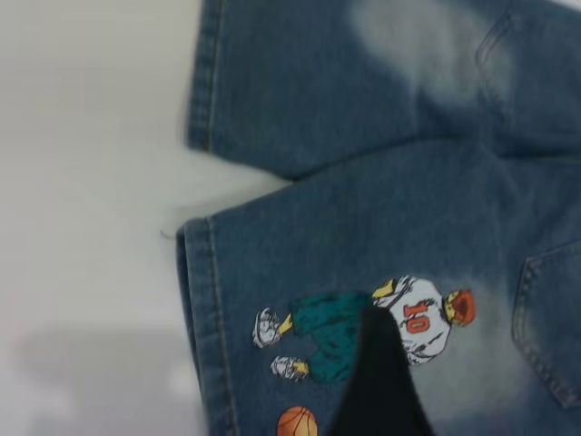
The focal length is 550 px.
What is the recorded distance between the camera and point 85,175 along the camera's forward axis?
36.7 centimetres

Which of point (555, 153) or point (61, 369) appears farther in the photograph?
point (555, 153)

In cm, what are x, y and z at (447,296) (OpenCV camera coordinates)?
(11.0, 5.2, 40.8)

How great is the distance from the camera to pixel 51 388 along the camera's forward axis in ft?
1.10

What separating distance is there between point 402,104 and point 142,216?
22.2cm

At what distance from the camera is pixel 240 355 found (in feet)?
1.20

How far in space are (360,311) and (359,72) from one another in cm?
18.9

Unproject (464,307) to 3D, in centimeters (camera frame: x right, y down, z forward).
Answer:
(12.3, 6.1, 41.1)

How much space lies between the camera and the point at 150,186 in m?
0.38

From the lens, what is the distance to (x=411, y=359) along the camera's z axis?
39.1cm

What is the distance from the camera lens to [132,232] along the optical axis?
1.206 feet

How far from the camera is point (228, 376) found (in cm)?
36.1

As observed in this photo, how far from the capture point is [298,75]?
1.389 ft

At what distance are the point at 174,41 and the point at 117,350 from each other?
0.22 metres

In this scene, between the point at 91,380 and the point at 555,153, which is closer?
the point at 91,380

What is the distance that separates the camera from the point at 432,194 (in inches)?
16.37

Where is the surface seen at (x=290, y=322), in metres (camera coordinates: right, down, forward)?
(-0.005, 0.067, 0.381)

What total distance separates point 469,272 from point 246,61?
0.752 feet

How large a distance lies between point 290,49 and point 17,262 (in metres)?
0.24

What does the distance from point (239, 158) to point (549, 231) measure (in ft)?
0.84
